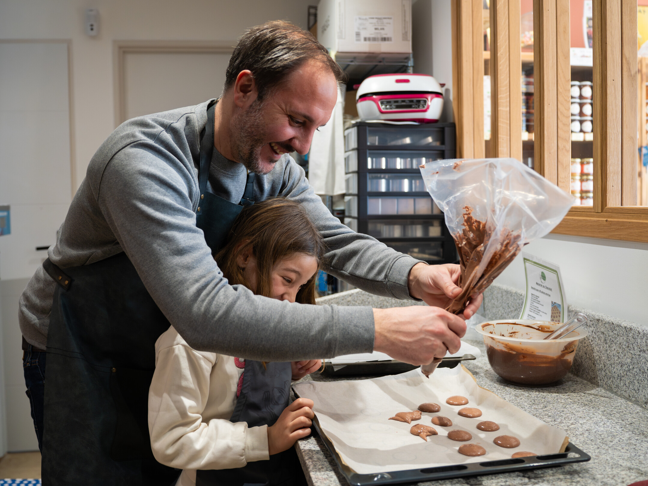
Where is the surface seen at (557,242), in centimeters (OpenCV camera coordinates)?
(64, 0, 148)

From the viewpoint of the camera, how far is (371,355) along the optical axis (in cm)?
132

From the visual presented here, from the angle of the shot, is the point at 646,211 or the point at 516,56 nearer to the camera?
the point at 646,211

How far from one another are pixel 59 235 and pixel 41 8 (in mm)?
2701

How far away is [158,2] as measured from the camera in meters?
3.23

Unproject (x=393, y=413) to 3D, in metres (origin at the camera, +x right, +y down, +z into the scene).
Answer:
(0.13, 0.32, 1.02)

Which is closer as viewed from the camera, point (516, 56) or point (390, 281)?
point (390, 281)

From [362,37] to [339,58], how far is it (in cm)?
14

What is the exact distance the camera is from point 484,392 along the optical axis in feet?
3.46

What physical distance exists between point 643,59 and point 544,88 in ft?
4.24

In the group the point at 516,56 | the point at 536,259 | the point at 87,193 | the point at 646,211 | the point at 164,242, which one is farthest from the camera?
the point at 516,56

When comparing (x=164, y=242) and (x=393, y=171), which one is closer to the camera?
(x=164, y=242)

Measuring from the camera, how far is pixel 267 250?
1.06 meters

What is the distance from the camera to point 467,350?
1377 millimetres

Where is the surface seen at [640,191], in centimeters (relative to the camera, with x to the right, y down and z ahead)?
(163, -27, 279)

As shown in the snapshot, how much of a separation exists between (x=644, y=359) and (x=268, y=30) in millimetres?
955

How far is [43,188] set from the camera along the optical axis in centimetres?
321

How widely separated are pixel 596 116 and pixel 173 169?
3.44 feet

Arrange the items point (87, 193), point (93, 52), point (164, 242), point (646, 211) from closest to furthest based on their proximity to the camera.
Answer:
point (164, 242), point (87, 193), point (646, 211), point (93, 52)

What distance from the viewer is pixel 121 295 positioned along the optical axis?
1.02 meters

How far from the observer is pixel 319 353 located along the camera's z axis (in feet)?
2.56

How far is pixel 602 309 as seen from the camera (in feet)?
4.18

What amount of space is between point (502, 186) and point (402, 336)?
289 mm
